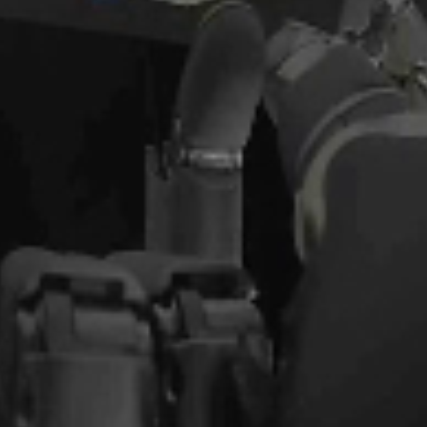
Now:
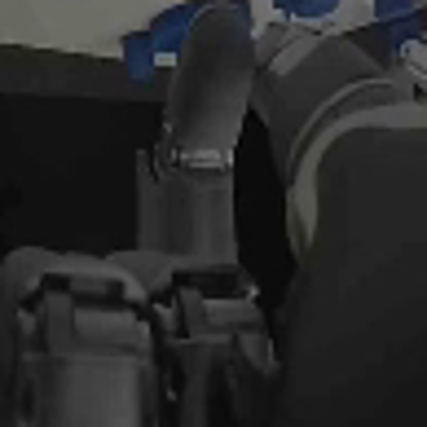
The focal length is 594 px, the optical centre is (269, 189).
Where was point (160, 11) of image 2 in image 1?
out of view
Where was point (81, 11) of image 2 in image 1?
out of view
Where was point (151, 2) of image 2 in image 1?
out of view
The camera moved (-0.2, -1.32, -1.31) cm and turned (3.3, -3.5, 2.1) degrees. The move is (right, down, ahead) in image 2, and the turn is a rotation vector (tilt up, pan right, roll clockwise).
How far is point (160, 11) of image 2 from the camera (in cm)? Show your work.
Match in image 1: out of view, so can't triangulate
Depth ~ 31.2 cm
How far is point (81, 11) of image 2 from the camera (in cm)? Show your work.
Match in image 1: out of view, so can't triangulate
Depth ~ 28.6 cm
